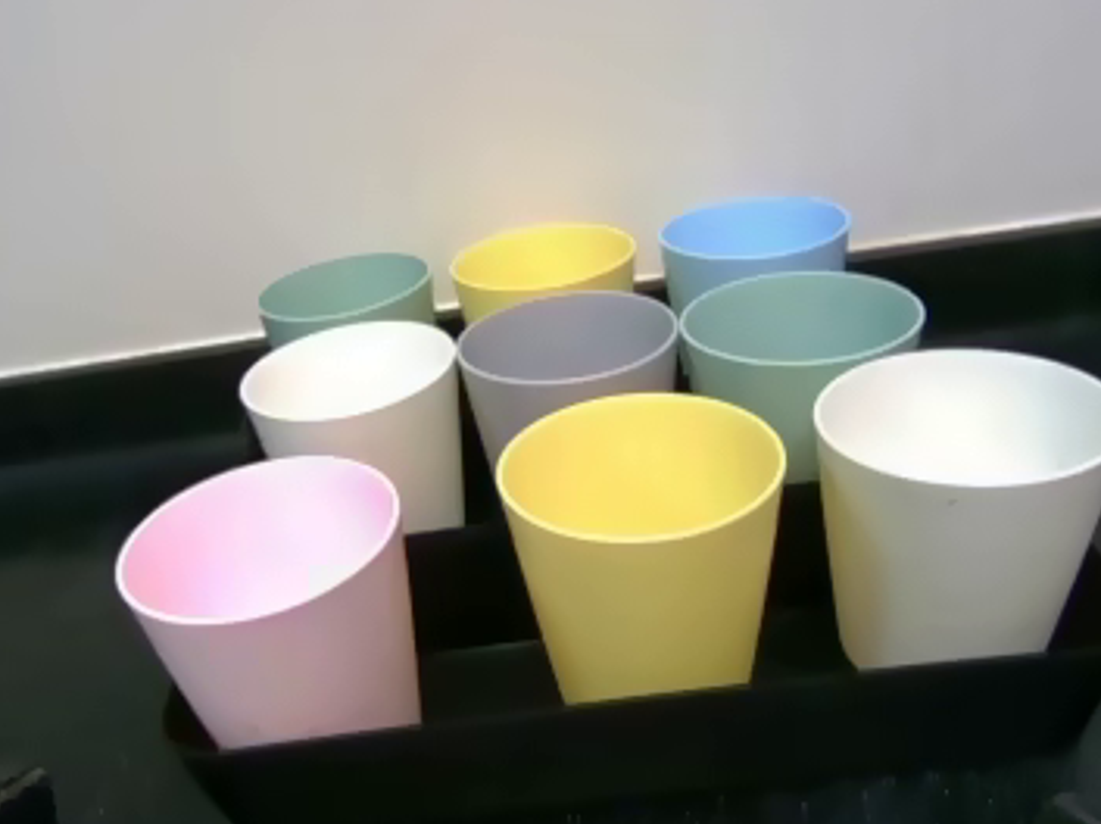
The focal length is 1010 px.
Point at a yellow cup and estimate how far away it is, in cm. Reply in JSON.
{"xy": [640, 544], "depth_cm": 25.9}
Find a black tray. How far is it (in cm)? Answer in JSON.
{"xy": [665, 750], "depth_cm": 28.7}
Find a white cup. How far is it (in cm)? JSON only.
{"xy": [968, 497], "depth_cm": 26.3}
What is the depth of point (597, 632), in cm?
28.3
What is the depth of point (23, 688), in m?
0.398
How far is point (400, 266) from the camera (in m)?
0.487
